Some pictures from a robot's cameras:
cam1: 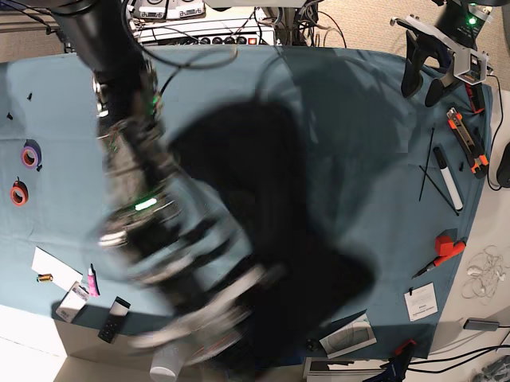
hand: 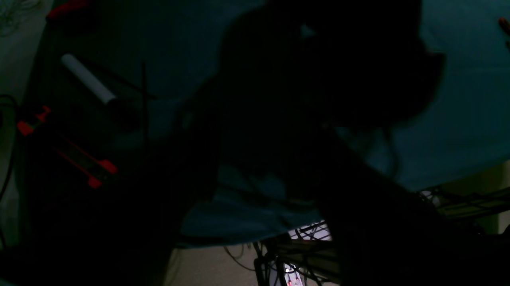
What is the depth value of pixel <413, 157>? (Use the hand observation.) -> 29.7 cm
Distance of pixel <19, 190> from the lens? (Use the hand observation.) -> 22.6 cm
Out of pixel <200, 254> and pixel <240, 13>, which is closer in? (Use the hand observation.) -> Pixel <240, 13>
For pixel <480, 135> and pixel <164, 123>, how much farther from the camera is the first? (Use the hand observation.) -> 4.6 cm
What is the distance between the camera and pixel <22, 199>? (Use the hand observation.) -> 22.3 cm
